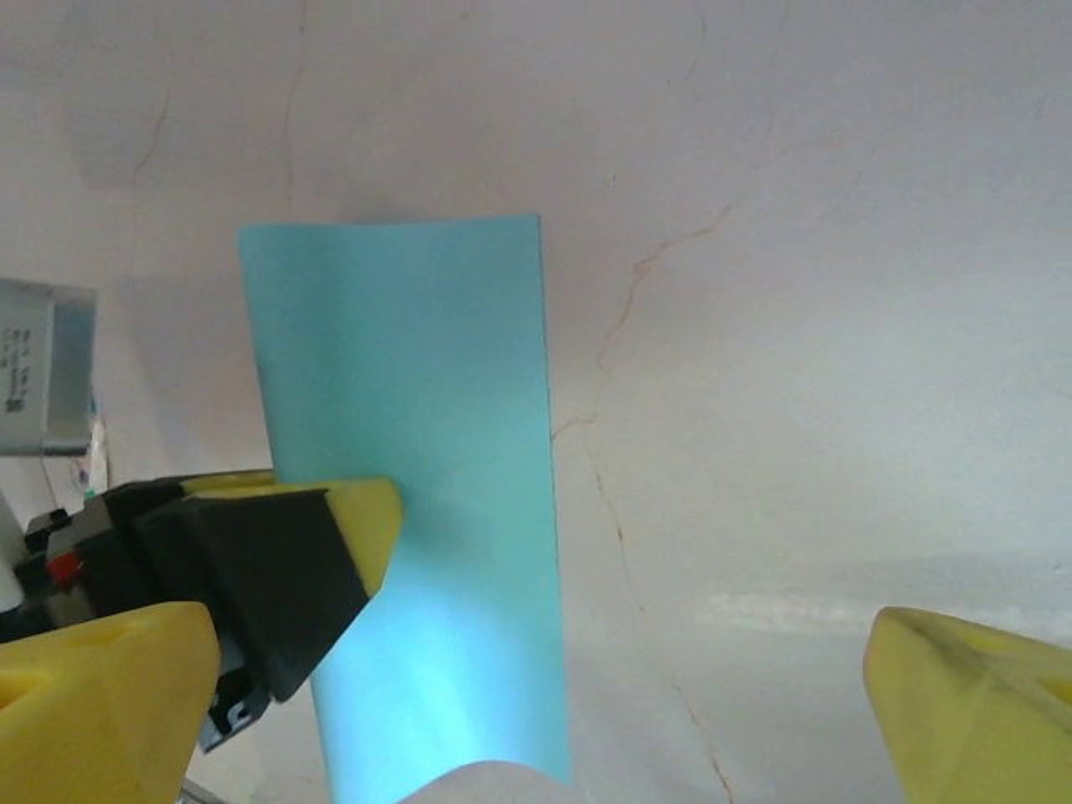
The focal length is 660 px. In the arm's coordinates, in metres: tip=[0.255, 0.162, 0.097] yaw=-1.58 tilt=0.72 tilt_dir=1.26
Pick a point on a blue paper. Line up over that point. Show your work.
Blue paper: pixel (399, 344)
Going straight down, the gripper lands at: (770, 471)
Error right in the picture ≈ -0.133 m
Error up in the picture ≈ 0.015 m
Picture right, in the arm's axes = (cos(yaw), sin(yaw)) = (cos(-1.58), sin(-1.58)) = (-0.009, -1.000)
Picture up, in the arm's axes = (-sin(yaw), cos(yaw)) = (1.000, -0.009)
Move = error right × picture right + error up × picture up = -0.133 × (-0.009, -1.000) + 0.015 × (1.000, -0.009) = (0.016, 0.133) m
Goal = tip + move = (0.255, 0.162) + (0.016, 0.133) = (0.271, 0.295) m
Distance to move = √(0.016² + 0.133²) = 0.134 m
Lined up before the move (within 0.02 m)? 0.134 ≥ 0.02, so no
